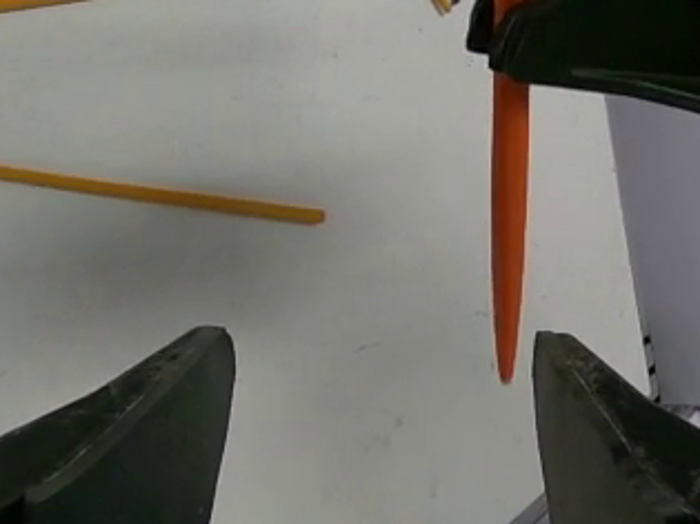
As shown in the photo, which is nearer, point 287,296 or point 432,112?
point 287,296

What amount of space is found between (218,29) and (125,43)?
0.053 m

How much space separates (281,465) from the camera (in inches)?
16.84

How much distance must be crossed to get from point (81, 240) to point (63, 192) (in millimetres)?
21

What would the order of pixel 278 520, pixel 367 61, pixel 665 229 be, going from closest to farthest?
pixel 278 520, pixel 367 61, pixel 665 229

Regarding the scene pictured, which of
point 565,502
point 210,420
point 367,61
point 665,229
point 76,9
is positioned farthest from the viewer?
point 665,229

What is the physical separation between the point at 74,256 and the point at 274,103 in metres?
0.134

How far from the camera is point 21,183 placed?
1.113 ft

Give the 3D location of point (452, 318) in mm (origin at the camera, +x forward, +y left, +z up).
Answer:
(539, -64, -35)

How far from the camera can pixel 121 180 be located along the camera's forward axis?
1.217ft

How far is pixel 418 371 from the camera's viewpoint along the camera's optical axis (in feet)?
1.677

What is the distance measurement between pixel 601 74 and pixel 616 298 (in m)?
0.588

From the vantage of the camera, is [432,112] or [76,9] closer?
[76,9]

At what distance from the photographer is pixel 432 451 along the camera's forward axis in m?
0.517

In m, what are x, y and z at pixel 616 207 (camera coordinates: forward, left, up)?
(0.720, -0.225, 0.046)

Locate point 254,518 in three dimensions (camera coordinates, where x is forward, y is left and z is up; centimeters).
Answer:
(41.4, 4.4, -12.0)

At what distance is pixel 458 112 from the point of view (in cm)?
55.5

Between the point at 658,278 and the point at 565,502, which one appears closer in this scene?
the point at 565,502

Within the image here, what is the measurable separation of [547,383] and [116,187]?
0.271 meters

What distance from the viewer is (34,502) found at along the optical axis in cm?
7.8

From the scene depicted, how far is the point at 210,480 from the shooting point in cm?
13.8

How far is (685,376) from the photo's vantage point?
2.652 ft

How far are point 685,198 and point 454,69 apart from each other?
322 mm
